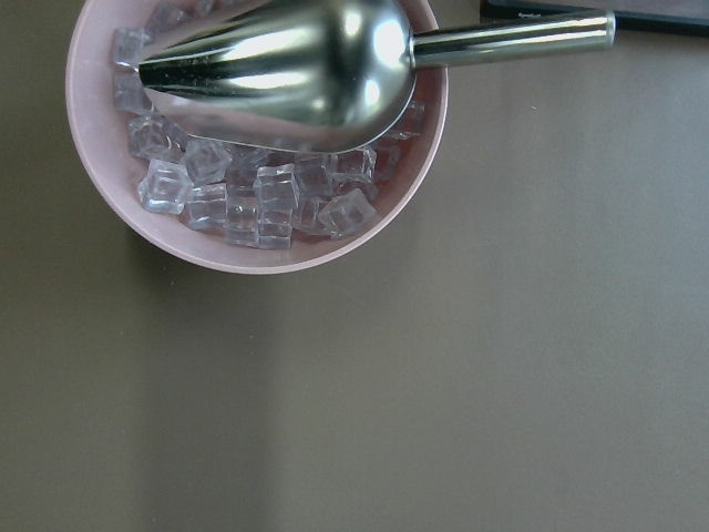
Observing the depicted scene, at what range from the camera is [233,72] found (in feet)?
0.854

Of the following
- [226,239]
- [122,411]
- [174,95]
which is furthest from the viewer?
[122,411]

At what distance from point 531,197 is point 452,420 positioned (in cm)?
16.8

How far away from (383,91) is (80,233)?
0.780ft

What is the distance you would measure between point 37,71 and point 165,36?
140 mm

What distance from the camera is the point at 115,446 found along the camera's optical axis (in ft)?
1.163

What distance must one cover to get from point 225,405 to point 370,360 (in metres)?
0.106

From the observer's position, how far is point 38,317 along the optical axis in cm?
35.5

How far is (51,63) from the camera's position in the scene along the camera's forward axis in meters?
0.359

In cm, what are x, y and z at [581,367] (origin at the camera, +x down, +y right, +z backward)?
(7.4, 16.1, -36.6)

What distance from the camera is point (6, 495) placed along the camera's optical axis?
35.1cm

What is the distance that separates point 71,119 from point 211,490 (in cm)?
25.4

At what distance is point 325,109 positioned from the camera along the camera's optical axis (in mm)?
261

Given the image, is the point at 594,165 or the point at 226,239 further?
the point at 594,165

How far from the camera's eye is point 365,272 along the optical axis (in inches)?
14.28

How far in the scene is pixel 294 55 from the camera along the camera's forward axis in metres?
0.253

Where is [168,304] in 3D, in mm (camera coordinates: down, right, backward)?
(28, -131, -358)

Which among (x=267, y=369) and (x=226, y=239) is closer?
(x=226, y=239)

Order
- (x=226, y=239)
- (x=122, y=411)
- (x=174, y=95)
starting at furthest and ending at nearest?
(x=122, y=411), (x=226, y=239), (x=174, y=95)

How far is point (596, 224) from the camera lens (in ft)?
1.208

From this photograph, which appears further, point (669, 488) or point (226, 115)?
point (669, 488)

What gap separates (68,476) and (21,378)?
75mm

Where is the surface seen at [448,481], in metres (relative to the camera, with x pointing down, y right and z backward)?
(0.153, 0.065, -0.361)
